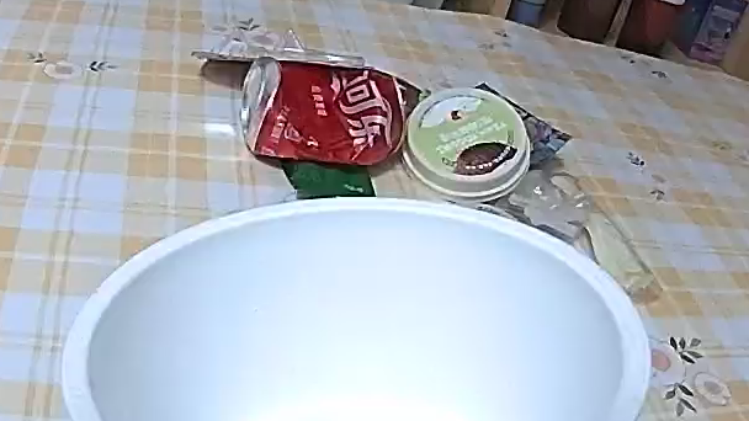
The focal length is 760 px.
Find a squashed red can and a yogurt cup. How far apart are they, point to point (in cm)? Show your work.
Squashed red can: pixel (298, 110), depth ~ 47.1 cm
Yogurt cup: pixel (354, 415), depth ~ 14.4 cm
Gap across the image ~ 11.2 cm
Depth gap = 47.1 - 14.4 = 32.7 cm
Straight-line distance = sqrt(gap across the image**2 + depth gap**2) = sqrt(11.2**2 + 32.7**2) = 34.6 cm
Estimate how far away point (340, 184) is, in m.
0.47
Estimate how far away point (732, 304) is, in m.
0.48
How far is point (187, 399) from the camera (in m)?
0.13
